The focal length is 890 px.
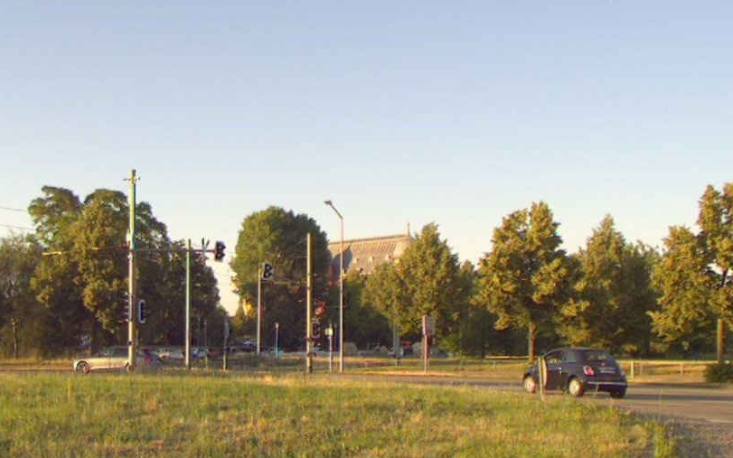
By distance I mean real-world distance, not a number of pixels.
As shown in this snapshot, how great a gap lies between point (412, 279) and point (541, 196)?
42.0ft

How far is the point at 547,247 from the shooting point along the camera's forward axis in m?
52.5

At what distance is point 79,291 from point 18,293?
51.8 ft

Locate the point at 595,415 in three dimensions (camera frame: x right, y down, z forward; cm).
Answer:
(340, 275, 1425)

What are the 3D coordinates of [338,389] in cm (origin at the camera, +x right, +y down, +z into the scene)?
(-59, 320, 1857)

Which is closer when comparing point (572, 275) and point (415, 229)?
point (572, 275)

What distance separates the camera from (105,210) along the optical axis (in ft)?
200

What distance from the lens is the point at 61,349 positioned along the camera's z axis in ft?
235

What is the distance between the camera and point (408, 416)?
1291 cm

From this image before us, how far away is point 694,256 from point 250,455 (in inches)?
1549

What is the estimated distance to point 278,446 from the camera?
30.3 ft

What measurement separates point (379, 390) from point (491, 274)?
33.0m

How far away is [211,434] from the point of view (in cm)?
999

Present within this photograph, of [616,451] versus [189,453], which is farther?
[616,451]

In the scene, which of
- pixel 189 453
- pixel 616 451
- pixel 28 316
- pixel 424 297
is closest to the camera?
pixel 189 453

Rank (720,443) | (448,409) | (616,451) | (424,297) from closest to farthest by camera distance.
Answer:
(616,451) → (720,443) → (448,409) → (424,297)

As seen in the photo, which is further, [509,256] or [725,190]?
[509,256]

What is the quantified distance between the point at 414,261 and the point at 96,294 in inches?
871

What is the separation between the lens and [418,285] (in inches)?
2490

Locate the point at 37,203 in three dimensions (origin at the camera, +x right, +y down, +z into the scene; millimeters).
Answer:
(-25145, -2058, 65713)

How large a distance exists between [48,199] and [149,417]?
59.0 metres

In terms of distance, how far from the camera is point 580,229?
59703mm

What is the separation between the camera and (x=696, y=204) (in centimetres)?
4581
